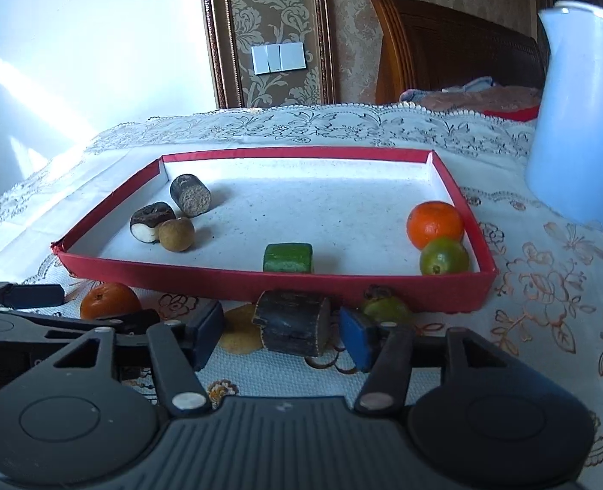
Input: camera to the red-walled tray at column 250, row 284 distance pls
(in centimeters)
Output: 18.5 centimeters
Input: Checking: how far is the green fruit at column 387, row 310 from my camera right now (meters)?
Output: 0.156 meters
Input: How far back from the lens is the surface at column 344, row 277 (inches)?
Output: 6.7 inches
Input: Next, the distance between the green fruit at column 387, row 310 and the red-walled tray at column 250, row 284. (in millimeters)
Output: 80 millimeters
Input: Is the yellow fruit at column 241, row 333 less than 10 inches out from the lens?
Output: yes
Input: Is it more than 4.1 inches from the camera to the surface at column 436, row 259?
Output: yes
